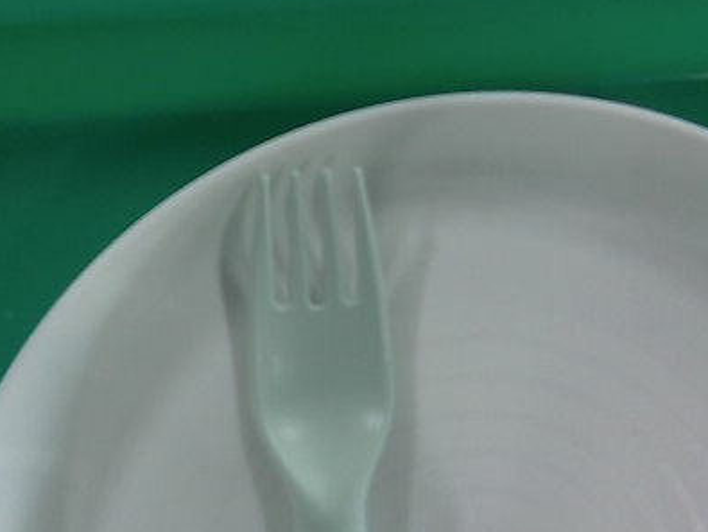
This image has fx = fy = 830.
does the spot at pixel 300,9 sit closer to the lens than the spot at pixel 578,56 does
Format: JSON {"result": true}
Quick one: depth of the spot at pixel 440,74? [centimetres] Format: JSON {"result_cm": 14.8}
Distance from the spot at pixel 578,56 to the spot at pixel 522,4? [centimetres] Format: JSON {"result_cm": 2.3}
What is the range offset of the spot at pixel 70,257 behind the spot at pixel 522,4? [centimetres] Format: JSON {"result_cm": 2.4}
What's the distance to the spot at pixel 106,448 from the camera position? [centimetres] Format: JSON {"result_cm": 14.7}
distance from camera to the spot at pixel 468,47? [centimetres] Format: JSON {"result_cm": 14.1}
